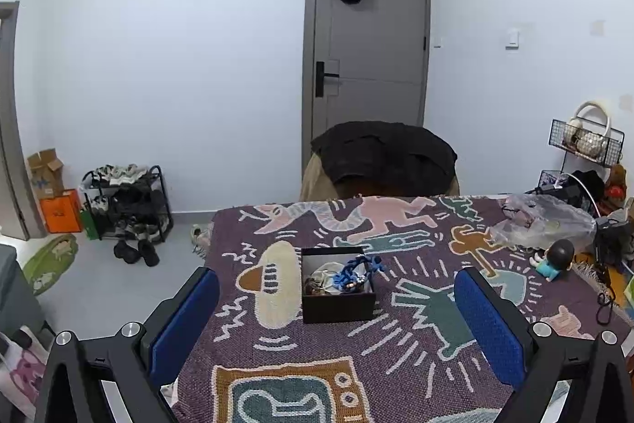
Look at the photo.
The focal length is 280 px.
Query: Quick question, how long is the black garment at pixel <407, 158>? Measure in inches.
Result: 19.3 in
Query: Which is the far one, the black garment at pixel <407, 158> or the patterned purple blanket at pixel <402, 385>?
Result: the black garment
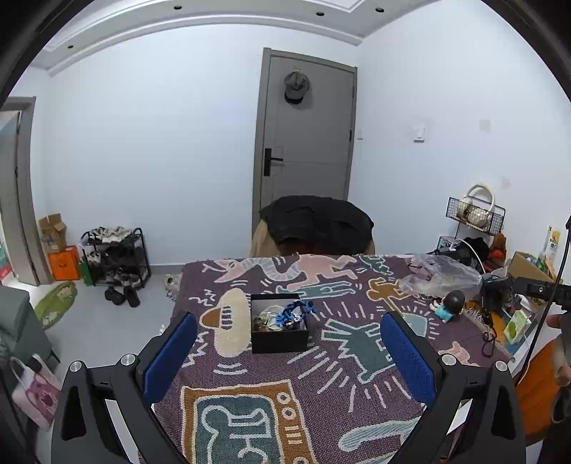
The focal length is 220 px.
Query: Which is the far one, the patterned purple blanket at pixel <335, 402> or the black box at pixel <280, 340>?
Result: the black box
